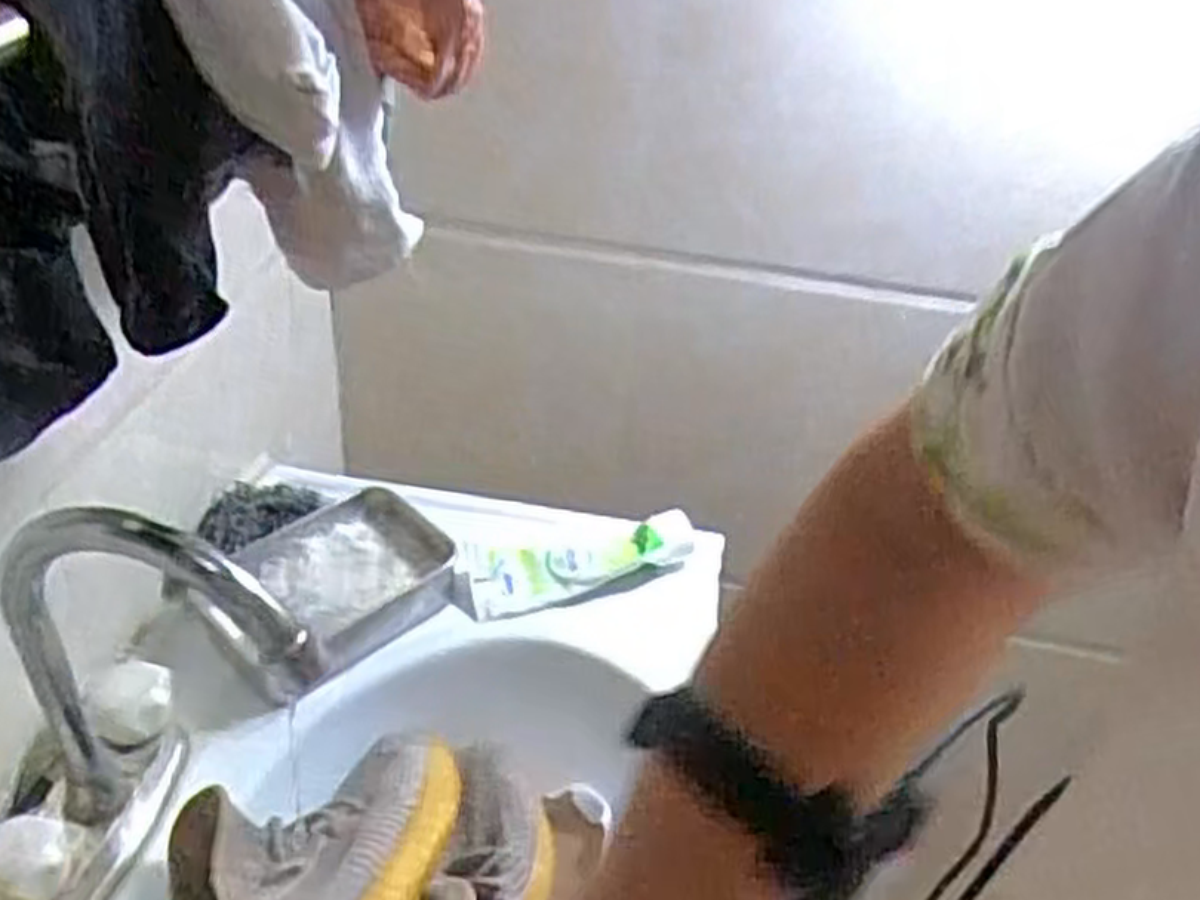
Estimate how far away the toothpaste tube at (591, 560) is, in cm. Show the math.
Edge pixels: (453, 586), (695, 547)
True size: about 16.1 cm
Size in pixels = sqrt((695 - 453)^2 + (586 - 547)^2) = 245 px
Focal length: about 1160 px
Distance = focal length * true size / size in pixels = 1160 * 16.1 / 245 = 76.2 cm
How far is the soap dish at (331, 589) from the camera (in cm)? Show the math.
Edge pixels: (271, 677), (451, 570)
True size: about 13.5 cm
Size in pixels = sqrt((451 - 271)^2 + (677 - 570)^2) = 209 px
Distance = focal length * true size / size in pixels = 1160 * 13.5 / 209 = 74.9 cm
